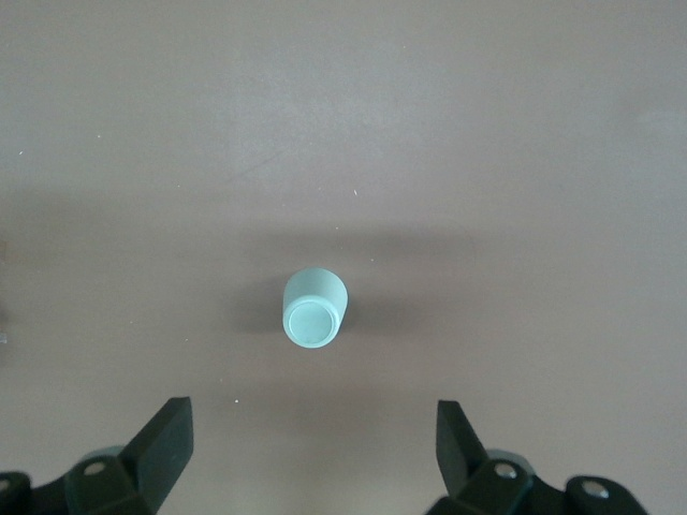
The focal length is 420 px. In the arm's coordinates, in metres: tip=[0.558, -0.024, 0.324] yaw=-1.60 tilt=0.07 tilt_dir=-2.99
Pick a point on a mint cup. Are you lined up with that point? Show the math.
Mint cup: pixel (315, 309)
Going straight down, the gripper lands at: (330, 259)
Gap right in the image ~ -0.014 m
Gap up in the image ~ -0.034 m
Image right, in the arm's axes = (cos(yaw), sin(yaw)) = (cos(-1.60), sin(-1.60)) = (-0.029, -1.000)
Image up, in the arm's axes = (-sin(yaw), cos(yaw)) = (1.000, -0.029)
Move = gap right * image right + gap up * image up = -0.014 * (-0.029, -1.000) + (-0.034) * (1.000, -0.029) = (-0.034, 0.015) m
Goal = tip + move = (0.558, -0.024) + (-0.034, 0.015) = (0.524, -0.009) m
Distance to move = sqrt((-0.034)**2 + 0.015**2) = 0.037 m
Lined up (within 0.02 m)? 0.037 >= 0.02, so no
